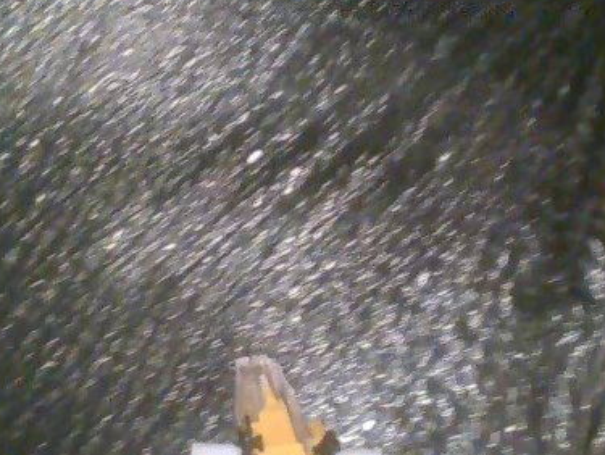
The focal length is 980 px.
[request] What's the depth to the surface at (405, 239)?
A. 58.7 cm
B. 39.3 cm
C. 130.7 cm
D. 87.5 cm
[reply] B
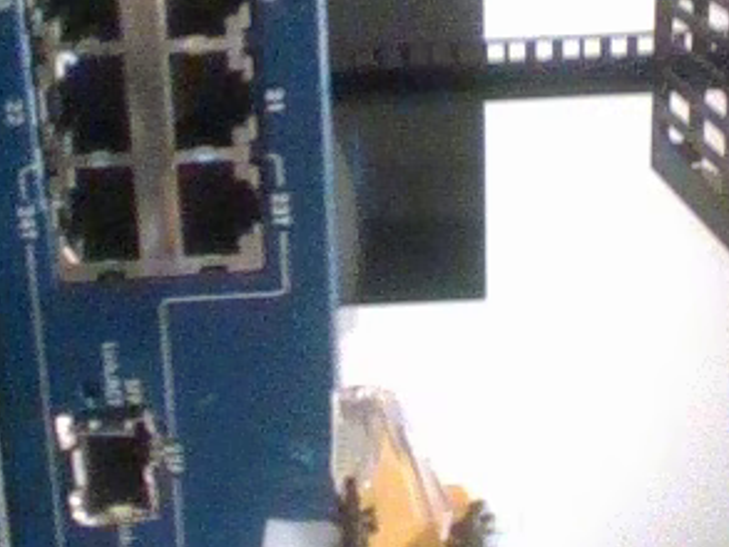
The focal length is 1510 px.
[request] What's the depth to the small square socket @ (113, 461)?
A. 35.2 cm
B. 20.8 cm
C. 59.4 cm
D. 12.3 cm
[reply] B
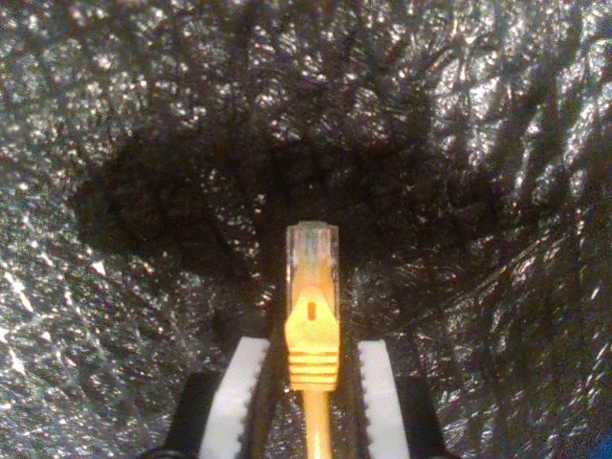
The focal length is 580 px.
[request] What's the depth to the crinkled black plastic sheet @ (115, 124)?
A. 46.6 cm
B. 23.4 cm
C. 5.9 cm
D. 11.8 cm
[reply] D
